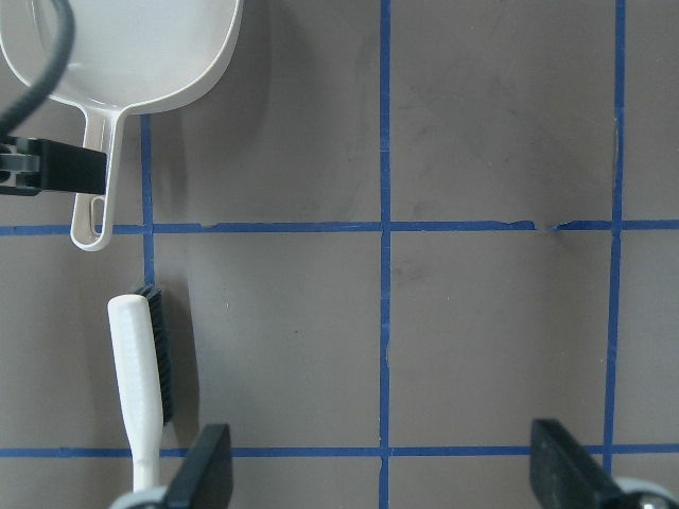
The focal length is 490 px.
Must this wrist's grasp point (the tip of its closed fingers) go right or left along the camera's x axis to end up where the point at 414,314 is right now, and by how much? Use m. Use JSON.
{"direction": "right", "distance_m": 0.060}

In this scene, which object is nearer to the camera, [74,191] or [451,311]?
[74,191]

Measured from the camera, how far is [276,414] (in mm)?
518

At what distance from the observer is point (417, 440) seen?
0.519m

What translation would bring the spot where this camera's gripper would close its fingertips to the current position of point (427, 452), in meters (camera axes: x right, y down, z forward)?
(0.075, 0.153, 0.360)

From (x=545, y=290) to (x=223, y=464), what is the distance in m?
0.442

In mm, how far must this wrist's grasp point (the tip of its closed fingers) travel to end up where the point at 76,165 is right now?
293

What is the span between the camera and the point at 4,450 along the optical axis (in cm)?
52.1

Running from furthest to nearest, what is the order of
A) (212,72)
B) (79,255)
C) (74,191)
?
(79,255), (212,72), (74,191)

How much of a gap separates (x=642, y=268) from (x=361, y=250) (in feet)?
0.954

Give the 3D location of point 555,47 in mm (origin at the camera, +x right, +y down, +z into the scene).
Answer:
(210, -204, 489)

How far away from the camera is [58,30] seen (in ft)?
1.594

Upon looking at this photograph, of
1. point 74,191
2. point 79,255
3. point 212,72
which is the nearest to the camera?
point 74,191

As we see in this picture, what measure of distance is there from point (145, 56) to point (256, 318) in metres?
0.287

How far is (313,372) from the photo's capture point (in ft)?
1.687

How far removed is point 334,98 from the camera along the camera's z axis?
19.43 inches

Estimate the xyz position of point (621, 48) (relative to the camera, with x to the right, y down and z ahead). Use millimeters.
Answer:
(276, -204, 489)

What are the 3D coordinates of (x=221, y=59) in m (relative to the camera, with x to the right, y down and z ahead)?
(-0.118, -0.181, 0.464)

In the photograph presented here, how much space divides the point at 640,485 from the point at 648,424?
0.066 meters

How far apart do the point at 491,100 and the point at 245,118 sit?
249 mm

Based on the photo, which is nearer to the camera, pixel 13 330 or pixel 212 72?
pixel 212 72

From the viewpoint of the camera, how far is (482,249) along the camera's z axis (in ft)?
1.654

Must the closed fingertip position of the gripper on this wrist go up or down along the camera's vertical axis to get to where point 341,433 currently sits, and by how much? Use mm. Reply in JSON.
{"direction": "down", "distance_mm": 133}

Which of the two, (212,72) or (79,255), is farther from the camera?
(79,255)

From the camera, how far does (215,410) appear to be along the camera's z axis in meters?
0.518

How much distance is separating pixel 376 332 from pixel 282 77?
276 mm

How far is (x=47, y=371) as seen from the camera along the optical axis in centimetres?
51.5
